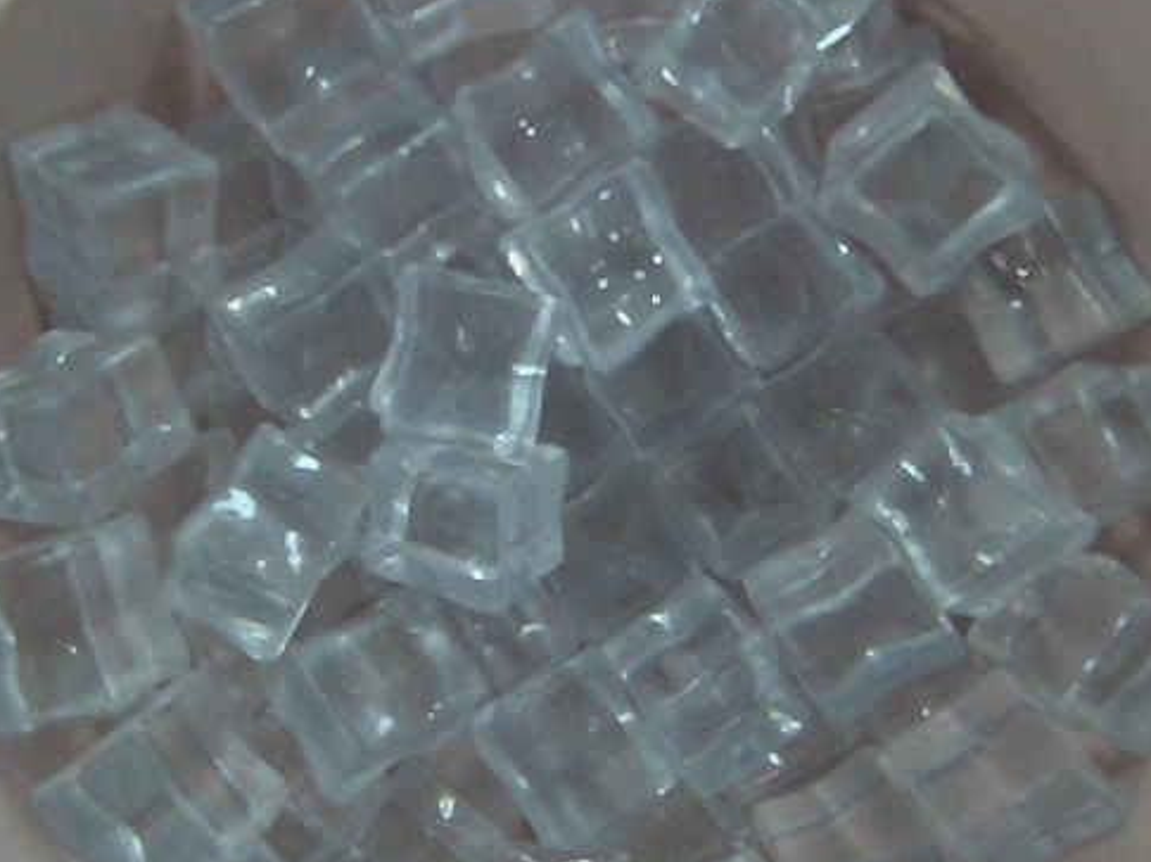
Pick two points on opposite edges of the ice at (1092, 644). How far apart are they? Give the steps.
Actual size ≈ 2.3 cm
Endpoints: (1049, 708), (1138, 580)
Size in pixels = √((1138 − 1049)² + (708 − 580)²) = 156 px
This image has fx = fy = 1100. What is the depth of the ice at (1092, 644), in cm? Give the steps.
Distance from the camera = focal length × actual size ÷ size in pixels = 1100 × 2.3 ÷ 156 = 16.2 cm
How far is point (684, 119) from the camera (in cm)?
16.1
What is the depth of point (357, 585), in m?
0.157
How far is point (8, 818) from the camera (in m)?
0.136
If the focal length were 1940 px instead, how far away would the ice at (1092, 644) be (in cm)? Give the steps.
Distance from the camera = focal length × actual size ÷ size in pixels = 1940 × 2.3 ÷ 156 = 28.6 cm
